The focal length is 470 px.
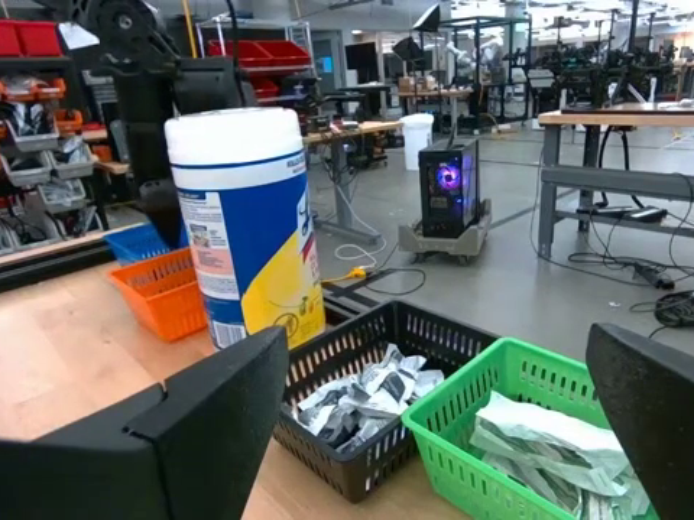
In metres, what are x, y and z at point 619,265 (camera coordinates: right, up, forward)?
(1.531, -0.028, 2.483)

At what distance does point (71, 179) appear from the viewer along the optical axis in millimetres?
2139

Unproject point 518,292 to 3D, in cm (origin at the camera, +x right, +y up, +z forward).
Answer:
(87.7, -16.6, 231.8)

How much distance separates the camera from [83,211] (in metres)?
2.243

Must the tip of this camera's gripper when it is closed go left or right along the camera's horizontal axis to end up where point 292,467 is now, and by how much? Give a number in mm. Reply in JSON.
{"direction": "left", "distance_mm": 56}

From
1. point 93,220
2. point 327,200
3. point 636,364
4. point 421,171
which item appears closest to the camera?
point 636,364

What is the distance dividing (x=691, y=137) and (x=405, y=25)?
10.039ft

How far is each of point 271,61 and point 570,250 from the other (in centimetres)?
335.4

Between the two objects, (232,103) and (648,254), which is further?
(648,254)

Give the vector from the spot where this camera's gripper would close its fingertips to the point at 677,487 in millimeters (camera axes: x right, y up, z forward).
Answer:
(34, -19, -35)

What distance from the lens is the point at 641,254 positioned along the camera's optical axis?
2.557 meters

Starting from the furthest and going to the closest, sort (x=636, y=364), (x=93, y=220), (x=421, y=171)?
(x=421, y=171) > (x=93, y=220) > (x=636, y=364)

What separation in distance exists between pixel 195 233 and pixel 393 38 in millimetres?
5228

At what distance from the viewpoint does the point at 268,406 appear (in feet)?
0.310

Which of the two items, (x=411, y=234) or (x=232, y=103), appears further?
(x=411, y=234)

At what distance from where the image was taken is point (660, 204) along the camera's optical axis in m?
2.615

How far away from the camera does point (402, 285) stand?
2.556 metres

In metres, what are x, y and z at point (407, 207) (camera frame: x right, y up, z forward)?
(0.490, 0.426, 3.753)

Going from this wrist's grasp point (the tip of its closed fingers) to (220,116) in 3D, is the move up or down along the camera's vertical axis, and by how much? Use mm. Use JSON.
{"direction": "up", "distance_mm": 128}

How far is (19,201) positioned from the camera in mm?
2071

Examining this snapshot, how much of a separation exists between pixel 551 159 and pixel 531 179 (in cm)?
183.8

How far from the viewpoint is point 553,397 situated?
0.294 meters

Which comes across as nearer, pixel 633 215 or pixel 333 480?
pixel 333 480

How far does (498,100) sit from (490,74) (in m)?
0.312

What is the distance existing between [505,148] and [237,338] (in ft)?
16.454

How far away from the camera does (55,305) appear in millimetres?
600

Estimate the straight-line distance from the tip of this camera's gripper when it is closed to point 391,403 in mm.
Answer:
211
